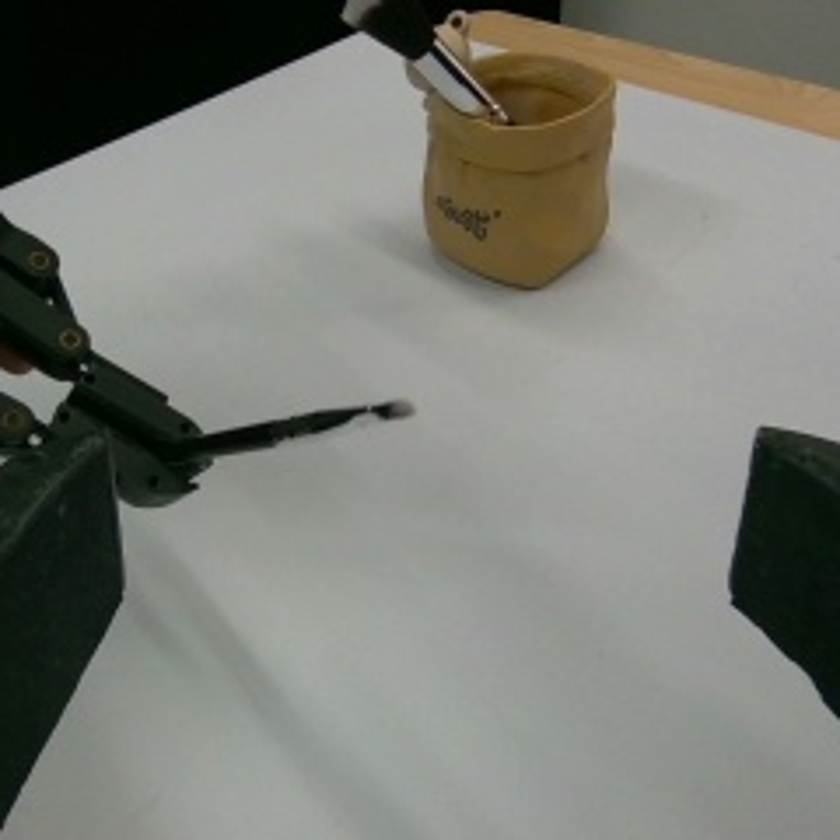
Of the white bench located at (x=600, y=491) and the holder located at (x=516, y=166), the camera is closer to the white bench.
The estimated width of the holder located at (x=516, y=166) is 8 cm.
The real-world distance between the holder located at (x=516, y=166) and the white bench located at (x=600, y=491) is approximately 13 cm.
